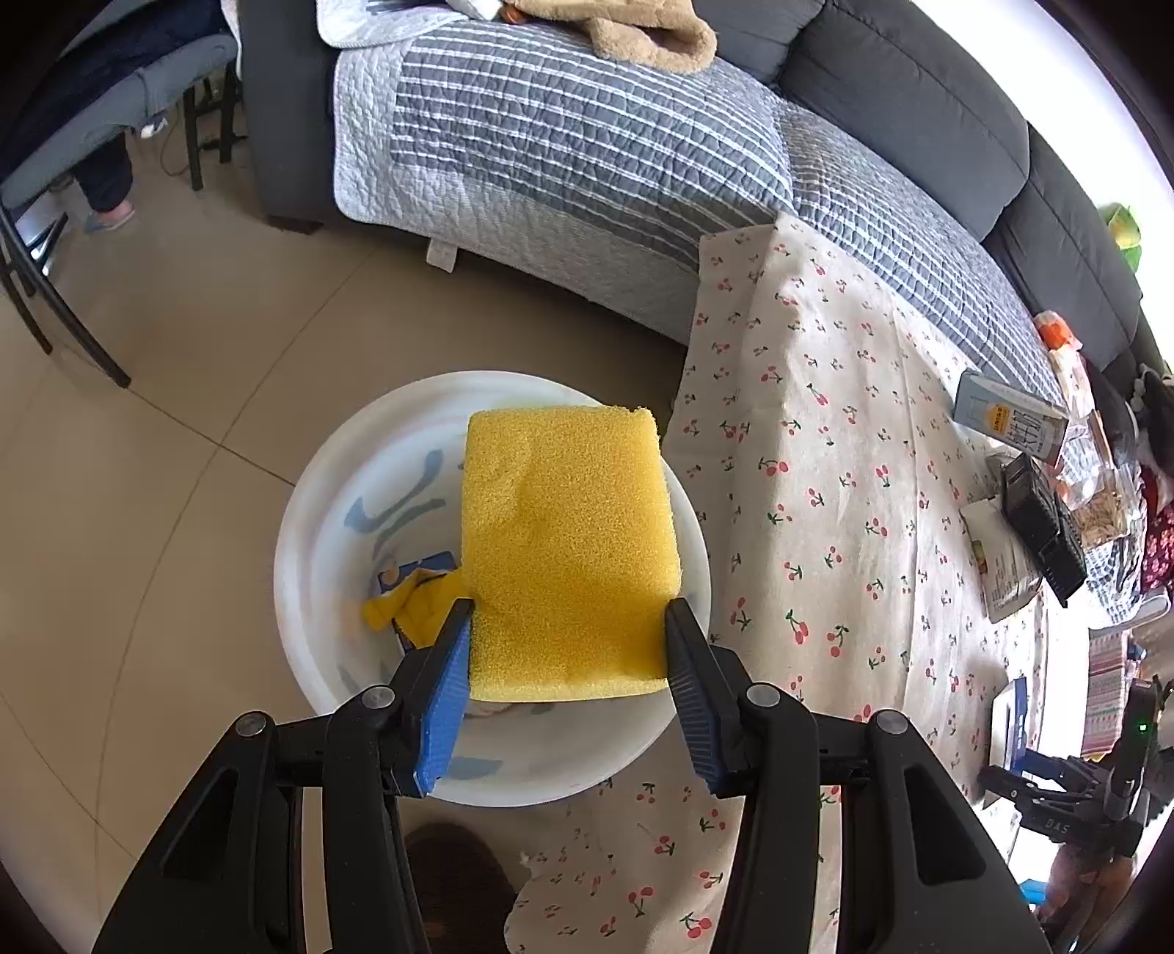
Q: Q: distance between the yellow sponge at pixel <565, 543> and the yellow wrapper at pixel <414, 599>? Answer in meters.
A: 0.219
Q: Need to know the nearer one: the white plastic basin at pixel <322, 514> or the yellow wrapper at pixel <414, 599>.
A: white plastic basin
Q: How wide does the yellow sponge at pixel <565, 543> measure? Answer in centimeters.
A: 5.4
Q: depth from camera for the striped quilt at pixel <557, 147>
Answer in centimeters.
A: 37.0
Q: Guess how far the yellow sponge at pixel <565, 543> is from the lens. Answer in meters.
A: 0.110
